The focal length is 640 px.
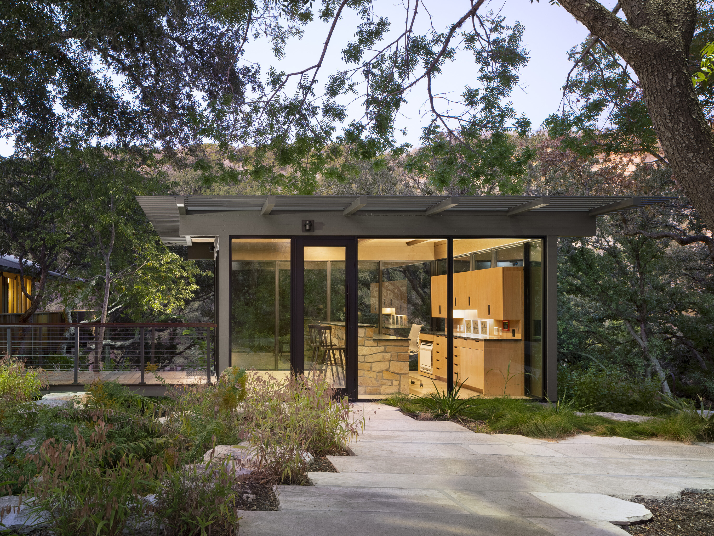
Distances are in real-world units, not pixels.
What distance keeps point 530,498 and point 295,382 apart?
2.50 metres

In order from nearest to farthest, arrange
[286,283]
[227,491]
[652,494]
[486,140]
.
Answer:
[227,491]
[652,494]
[286,283]
[486,140]

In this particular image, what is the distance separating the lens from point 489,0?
7525mm

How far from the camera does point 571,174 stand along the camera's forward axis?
13631 millimetres

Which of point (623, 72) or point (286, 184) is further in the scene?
point (286, 184)

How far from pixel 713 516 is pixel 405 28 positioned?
5938mm

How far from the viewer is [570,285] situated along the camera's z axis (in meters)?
12.2

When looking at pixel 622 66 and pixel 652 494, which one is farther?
pixel 622 66

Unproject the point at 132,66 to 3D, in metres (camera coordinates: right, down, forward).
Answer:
(-3.98, -3.58, 10.91)

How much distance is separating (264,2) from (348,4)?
3.75 ft

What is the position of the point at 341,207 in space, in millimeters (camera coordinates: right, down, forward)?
(-195, -728, 7703)

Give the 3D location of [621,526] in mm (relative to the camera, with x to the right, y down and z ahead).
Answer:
(1403, 1386, 3588)

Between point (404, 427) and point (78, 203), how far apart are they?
9266 millimetres

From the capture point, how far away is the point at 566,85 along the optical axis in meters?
7.45

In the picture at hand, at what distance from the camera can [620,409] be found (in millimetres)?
8031

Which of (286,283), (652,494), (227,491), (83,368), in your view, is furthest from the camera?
(83,368)

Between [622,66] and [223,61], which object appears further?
[223,61]

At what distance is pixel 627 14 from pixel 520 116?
613 cm

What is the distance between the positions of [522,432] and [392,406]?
1.76 metres

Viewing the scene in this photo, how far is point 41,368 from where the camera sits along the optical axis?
8020mm

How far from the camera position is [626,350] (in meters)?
12.1

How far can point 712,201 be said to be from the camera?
3.14 meters

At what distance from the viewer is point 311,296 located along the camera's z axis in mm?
7903
